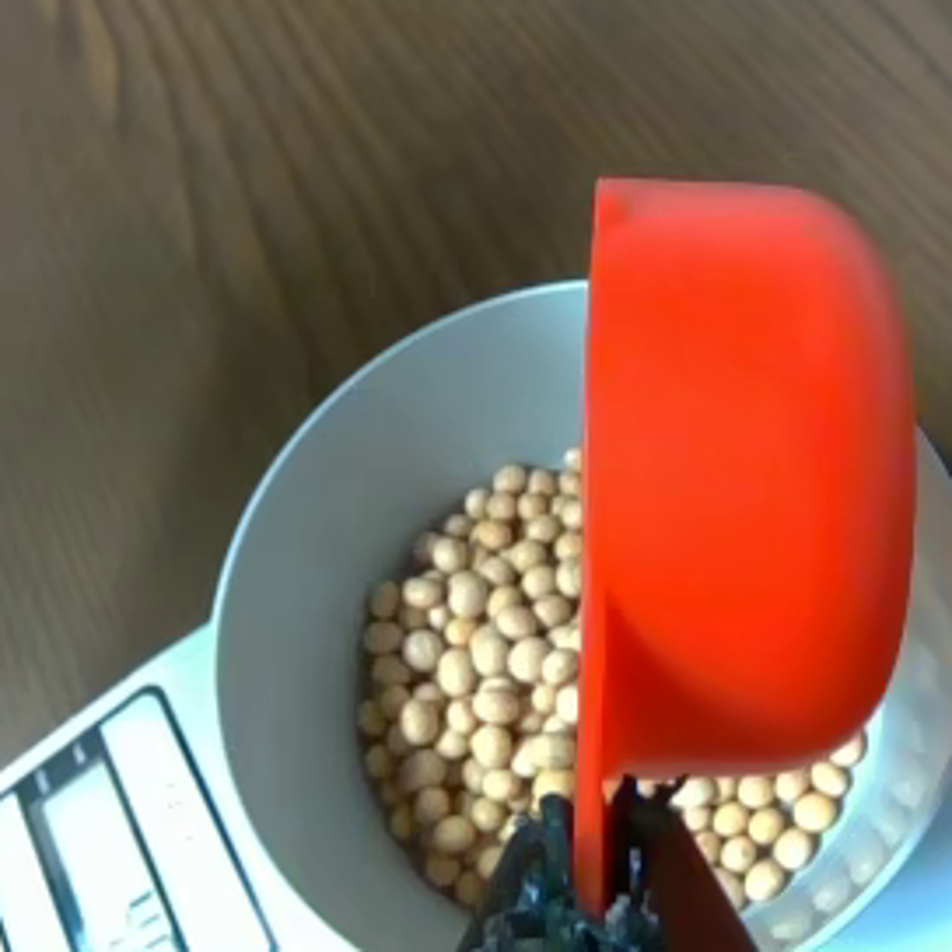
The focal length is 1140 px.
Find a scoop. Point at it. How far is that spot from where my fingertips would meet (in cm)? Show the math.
Where the fingertips would meet: pixel (563, 922), depth ≈ 9.5 cm
Scoop: pixel (743, 334), depth ≈ 9.5 cm
Forward = object depth - fingertip depth = 9.5 - 9.5 = 0.0 cm
Right of the fingertips ≈ 1.5 cm
Down from the fingertips ≈ -4.9 cm
Distance = √(forward² + right² + down²) = √(0.0² + 1.5² + (-4.9)²) = 5.1 cm
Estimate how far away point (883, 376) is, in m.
0.096
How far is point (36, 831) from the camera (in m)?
0.249
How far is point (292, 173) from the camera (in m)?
0.346
